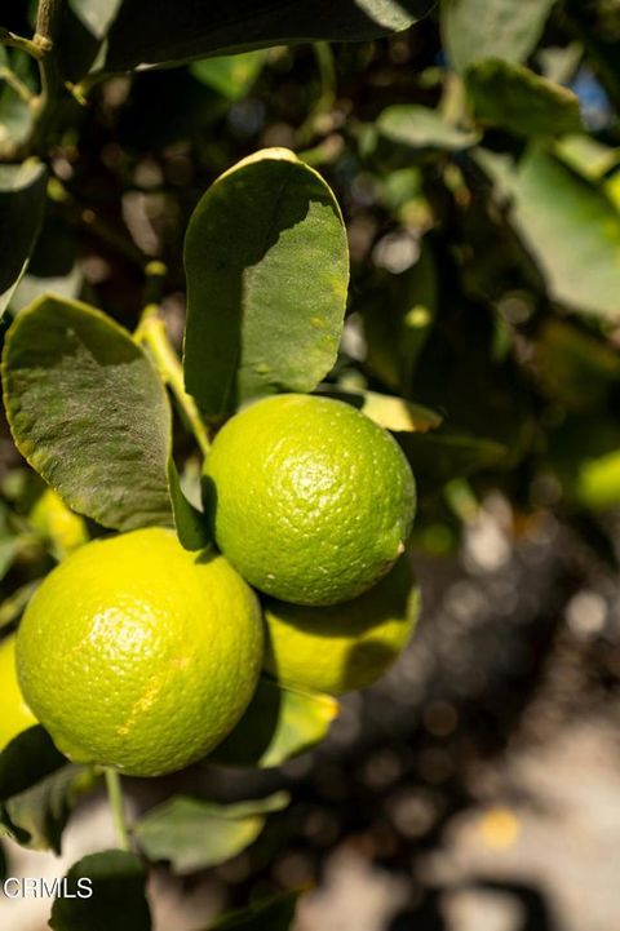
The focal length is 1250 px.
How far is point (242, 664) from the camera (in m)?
0.329
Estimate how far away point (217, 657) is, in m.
0.321
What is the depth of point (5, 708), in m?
0.355
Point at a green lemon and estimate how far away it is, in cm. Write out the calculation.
Location: (141, 652)
Edges: (32, 709), (252, 593)
Span in pixels = √((252 - 32)² + (709 - 593)²) = 249 px
Physical span ≈ 6.4 cm
Distance = focal length × physical span / span in pixels = 1250 × 6.4 / 249 = 32.1 cm
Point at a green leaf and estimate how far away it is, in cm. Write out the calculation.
Location: (262, 283)
Edges: (229, 412), (283, 149)
Span in pixels = √((283 - 229)² + (412 - 149)²) = 268 px
Physical span ≈ 7.0 cm
Distance = focal length × physical span / span in pixels = 1250 × 7.0 / 268 = 32.6 cm
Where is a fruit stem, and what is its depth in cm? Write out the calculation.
Location: (171, 371)
Edges: (144, 310), (207, 453)
Span in pixels = √((207 - 144)² + (453 - 310)²) = 156 px
Physical span ≈ 4.6 cm
Distance = focal length × physical span / span in pixels = 1250 × 4.6 / 156 = 36.9 cm
